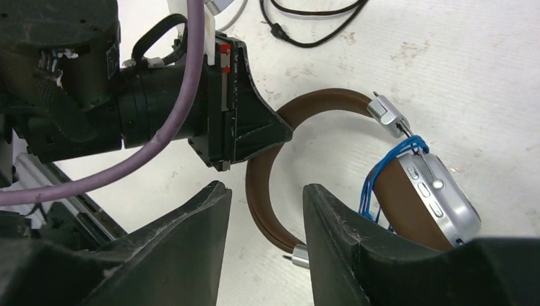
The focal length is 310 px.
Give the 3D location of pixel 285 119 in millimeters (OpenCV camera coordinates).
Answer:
(15, -32, 304)

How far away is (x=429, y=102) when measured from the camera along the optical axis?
299mm

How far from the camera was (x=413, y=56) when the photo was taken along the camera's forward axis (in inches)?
12.43

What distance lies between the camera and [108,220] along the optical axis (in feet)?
1.574

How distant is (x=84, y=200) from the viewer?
51.7 cm

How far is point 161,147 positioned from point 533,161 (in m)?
0.286

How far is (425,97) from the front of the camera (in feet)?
0.991

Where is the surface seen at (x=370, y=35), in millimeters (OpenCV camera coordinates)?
(111, -130, 342)

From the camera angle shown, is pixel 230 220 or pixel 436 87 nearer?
pixel 436 87

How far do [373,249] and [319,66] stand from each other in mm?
321

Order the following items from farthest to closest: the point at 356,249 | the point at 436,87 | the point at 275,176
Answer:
1. the point at 275,176
2. the point at 436,87
3. the point at 356,249

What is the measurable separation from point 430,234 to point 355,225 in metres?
0.136

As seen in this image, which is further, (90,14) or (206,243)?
(90,14)

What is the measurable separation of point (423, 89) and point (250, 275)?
26.6cm

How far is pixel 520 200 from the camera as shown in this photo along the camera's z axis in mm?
251

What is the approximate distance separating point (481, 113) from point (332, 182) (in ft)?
0.491

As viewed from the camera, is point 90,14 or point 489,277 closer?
point 489,277

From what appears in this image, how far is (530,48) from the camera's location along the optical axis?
27.0 cm

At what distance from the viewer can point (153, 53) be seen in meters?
0.510

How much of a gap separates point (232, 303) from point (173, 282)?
31.8 centimetres

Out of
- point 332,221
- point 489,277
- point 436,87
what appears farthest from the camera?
point 436,87

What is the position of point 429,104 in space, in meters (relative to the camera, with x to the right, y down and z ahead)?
(0.153, -0.047, 0.299)

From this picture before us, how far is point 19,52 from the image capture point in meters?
0.126
